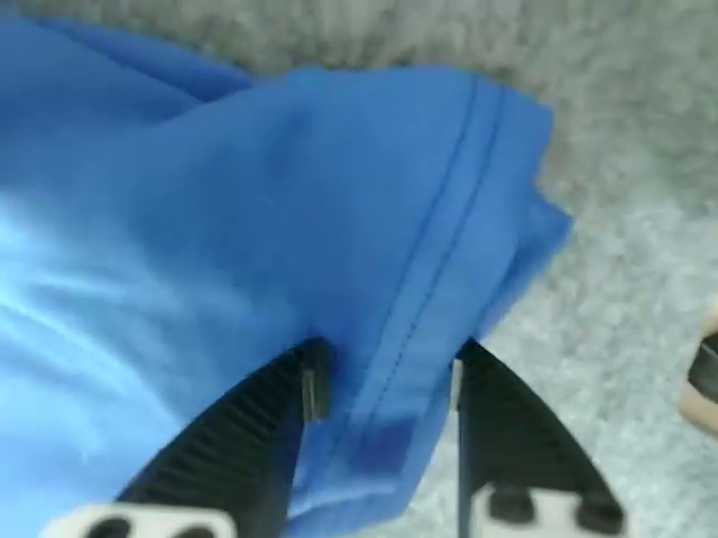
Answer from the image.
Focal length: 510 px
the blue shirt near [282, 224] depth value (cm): 10.3
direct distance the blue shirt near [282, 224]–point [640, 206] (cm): 7.7
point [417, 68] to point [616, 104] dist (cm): 4.0
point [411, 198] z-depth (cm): 9.9
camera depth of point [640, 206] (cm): 11.0
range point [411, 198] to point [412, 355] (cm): 3.6
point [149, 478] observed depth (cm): 8.5
